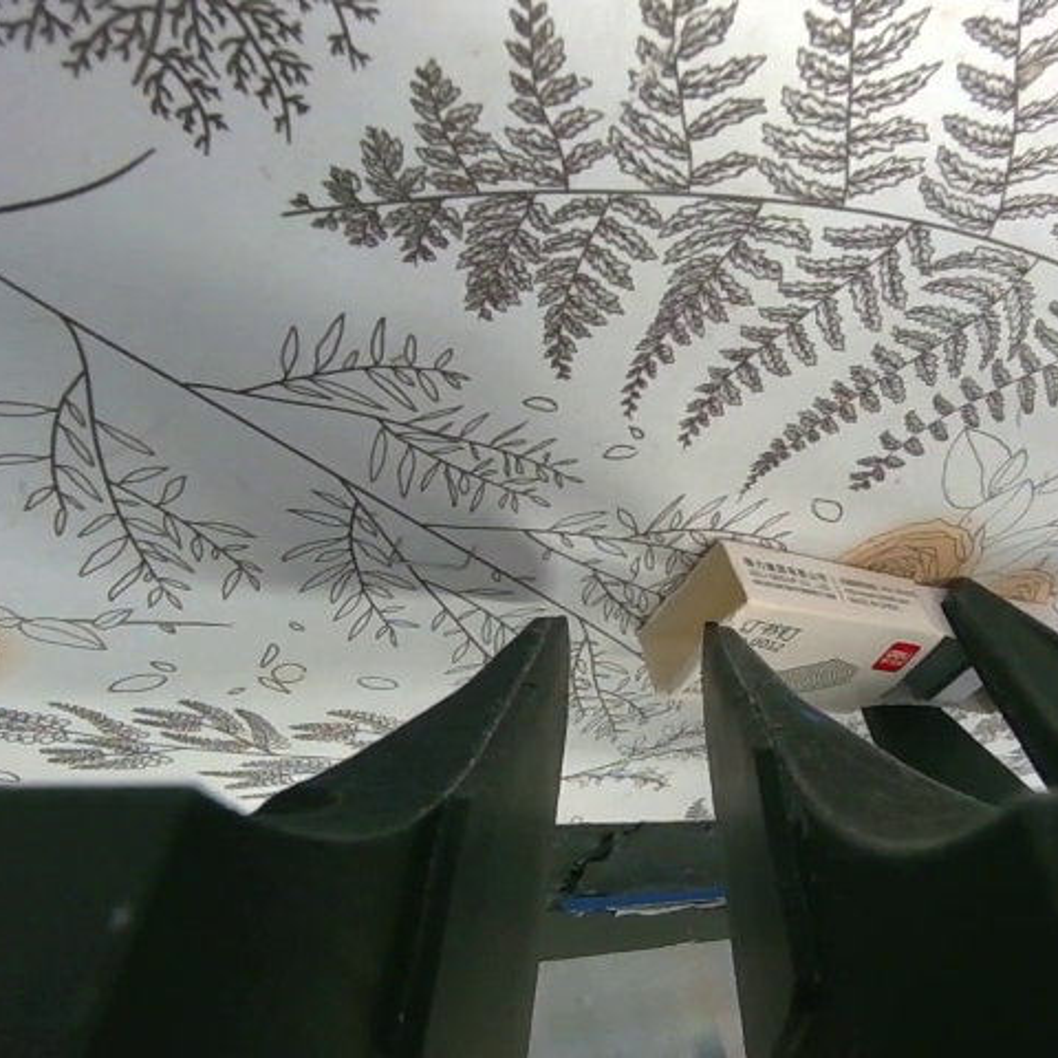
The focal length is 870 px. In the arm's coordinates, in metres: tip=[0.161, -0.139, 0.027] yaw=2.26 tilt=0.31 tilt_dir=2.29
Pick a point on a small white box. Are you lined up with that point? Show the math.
Small white box: pixel (843, 633)
Where the gripper would land: (611, 581)
Error right in the image ~ 0.041 m
Error up in the image ~ -0.012 m
Image right, in the arm's axes = (cos(yaw), sin(yaw)) = (cos(2.26), sin(2.26)) = (-0.636, 0.772)
Image up, in the arm's axes = (-sin(yaw), cos(yaw)) = (-0.772, -0.636)
Move = error right * image right + error up * image up = 0.041 * (-0.636, 0.772) + (-0.012) * (-0.772, -0.636) = (-0.017, 0.039) m
Goal = tip + move = (0.161, -0.139) + (-0.017, 0.039) = (0.144, -0.100) m
Length of the move = sqrt((-0.017)**2 + 0.039**2) = 0.043 m
Lined up (within 0.02 m)? 0.043 >= 0.02, so no
